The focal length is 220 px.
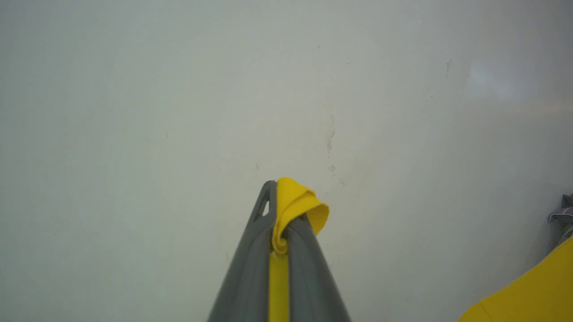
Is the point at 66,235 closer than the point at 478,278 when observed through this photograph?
Yes

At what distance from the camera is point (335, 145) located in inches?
20.77

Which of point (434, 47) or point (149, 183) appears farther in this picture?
point (434, 47)

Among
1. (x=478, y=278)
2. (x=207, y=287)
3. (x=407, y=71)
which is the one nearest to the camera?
(x=207, y=287)

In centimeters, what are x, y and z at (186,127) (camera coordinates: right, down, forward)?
(-20.2, -5.5, 45.0)

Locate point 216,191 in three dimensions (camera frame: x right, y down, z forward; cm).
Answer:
(-14.8, 7.8, 47.1)

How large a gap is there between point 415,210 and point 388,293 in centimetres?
23.3

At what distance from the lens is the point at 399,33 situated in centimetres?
55.4

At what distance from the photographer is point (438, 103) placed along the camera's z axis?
1.938ft

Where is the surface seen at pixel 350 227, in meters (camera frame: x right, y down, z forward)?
(0.161, 0.182, 0.549)

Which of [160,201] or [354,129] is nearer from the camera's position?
[160,201]

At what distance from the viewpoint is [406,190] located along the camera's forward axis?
1.901 ft

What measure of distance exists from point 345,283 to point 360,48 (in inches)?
22.87

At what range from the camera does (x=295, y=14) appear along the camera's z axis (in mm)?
488

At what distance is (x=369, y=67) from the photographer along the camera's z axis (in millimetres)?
538

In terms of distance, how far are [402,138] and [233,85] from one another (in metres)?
0.436

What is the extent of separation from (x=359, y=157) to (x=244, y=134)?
11.09 inches

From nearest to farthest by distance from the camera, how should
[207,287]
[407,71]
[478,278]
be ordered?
1. [207,287]
2. [407,71]
3. [478,278]

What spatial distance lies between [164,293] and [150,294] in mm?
29

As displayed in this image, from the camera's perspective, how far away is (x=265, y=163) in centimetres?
49.1

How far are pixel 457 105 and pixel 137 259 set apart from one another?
34.15 inches

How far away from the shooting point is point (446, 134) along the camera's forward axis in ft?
1.973

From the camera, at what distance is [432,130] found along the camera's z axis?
590 mm
